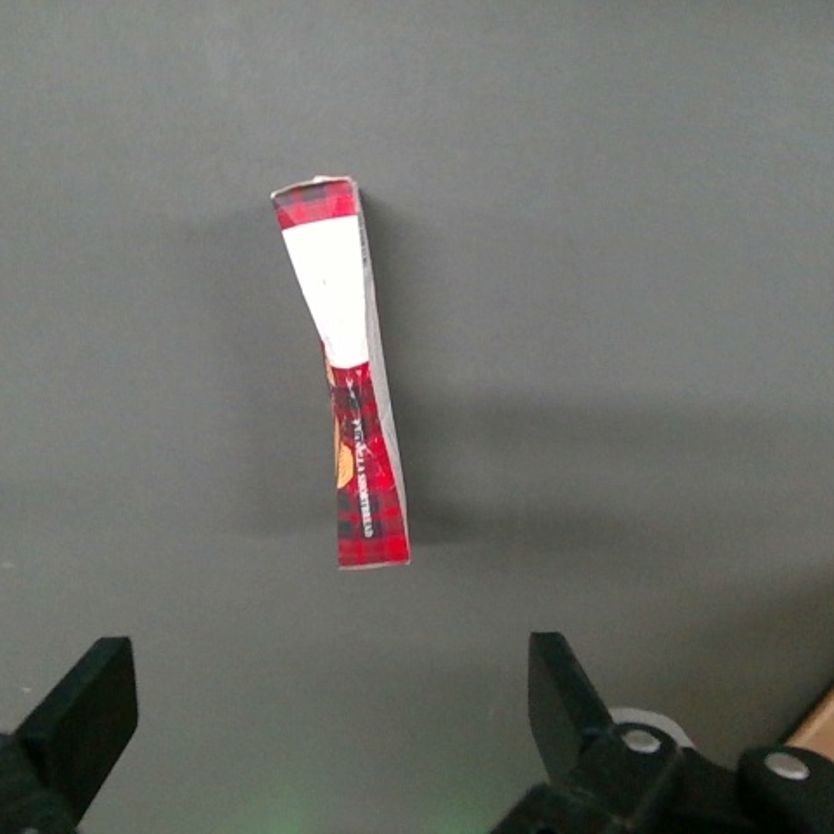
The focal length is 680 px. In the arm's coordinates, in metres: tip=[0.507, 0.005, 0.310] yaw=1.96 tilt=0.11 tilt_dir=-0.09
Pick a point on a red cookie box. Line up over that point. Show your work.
Red cookie box: pixel (350, 381)
Going straight down, the gripper lands at: (371, 422)
Gap right in the image ~ -0.011 m
Gap up in the image ~ 0.023 m
Image right, in the arm's axes = (cos(yaw), sin(yaw)) = (cos(1.96), sin(1.96)) = (-0.379, 0.925)
Image up, in the arm's axes = (-sin(yaw), cos(yaw)) = (-0.925, -0.379)
Move = gap right * image right + gap up * image up = -0.011 * (-0.379, 0.925) + 0.023 * (-0.925, -0.379) = (-0.017, -0.019) m
Target = tip + move = (0.507, 0.005) + (-0.017, -0.019) = (0.490, -0.014) m
Distance to move = sqrt((-0.017)**2 + (-0.019)**2) = 0.025 m
Already lined up (within 0.02 m)? 0.025 >= 0.02, so no
